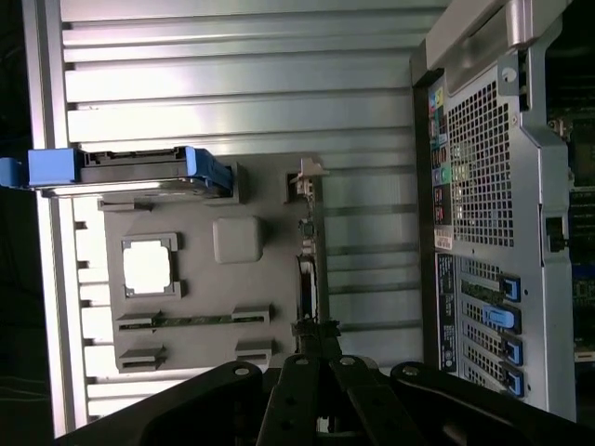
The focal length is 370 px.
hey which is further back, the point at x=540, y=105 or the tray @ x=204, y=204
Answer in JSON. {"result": "tray @ x=204, y=204"}
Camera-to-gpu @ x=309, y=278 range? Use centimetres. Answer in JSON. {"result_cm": 29.0}
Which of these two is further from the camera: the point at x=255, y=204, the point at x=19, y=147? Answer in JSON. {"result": "point at x=19, y=147"}
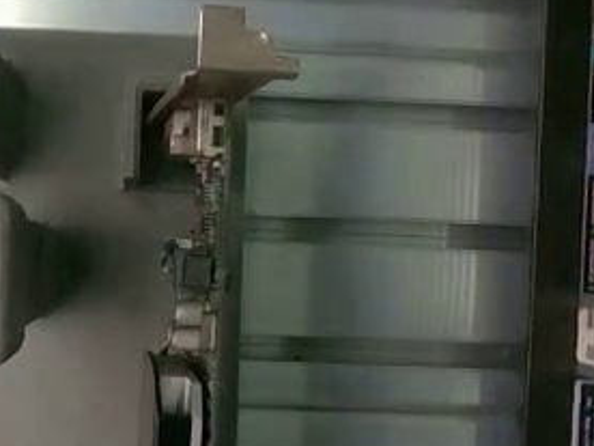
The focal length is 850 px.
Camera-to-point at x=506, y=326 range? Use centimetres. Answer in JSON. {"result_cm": 29.7}
